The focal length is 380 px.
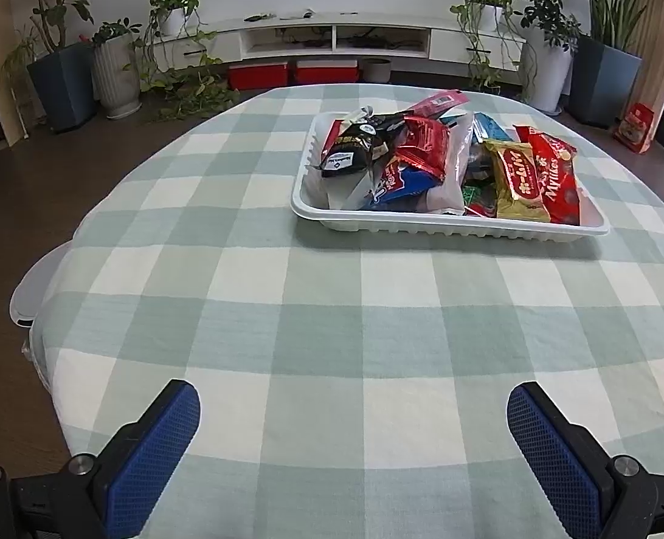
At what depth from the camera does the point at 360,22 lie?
175.2cm

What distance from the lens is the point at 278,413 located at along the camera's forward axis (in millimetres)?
208

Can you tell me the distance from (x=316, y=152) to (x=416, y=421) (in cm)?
28.5

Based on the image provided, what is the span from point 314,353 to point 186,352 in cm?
8.8

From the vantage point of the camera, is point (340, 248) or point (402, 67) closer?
point (340, 248)

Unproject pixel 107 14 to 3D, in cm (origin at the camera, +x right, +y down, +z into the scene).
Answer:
(-155.8, -174.2, 177.1)

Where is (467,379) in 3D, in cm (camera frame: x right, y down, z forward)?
(8.5, 7.0, 21.9)

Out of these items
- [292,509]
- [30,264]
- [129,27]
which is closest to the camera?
[292,509]

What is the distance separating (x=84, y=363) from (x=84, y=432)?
0.186ft

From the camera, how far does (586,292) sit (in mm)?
267

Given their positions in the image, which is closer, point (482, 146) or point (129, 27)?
point (482, 146)

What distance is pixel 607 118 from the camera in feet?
6.042

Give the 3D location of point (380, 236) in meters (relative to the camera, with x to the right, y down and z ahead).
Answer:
(0.041, -0.029, 0.319)

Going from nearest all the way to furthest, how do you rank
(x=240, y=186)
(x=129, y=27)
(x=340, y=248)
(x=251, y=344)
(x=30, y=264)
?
(x=251, y=344) < (x=340, y=248) < (x=240, y=186) < (x=30, y=264) < (x=129, y=27)

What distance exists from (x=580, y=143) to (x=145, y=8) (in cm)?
258.3

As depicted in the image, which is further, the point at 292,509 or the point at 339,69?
the point at 339,69

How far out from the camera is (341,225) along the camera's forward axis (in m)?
0.315

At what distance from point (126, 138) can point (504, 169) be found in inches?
81.02

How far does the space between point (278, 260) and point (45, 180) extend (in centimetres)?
199.7

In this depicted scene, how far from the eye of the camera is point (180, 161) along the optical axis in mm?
429

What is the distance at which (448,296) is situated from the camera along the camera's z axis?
0.270m

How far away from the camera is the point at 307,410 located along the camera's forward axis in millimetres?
210

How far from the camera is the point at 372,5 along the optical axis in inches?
75.40
